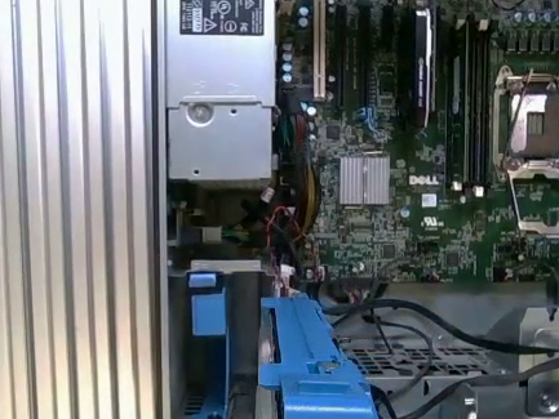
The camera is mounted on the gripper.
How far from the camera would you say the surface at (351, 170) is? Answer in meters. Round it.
0.46
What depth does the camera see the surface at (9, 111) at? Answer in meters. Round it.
0.47
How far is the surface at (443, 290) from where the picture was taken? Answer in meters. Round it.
0.48
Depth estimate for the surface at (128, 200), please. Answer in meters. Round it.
0.48
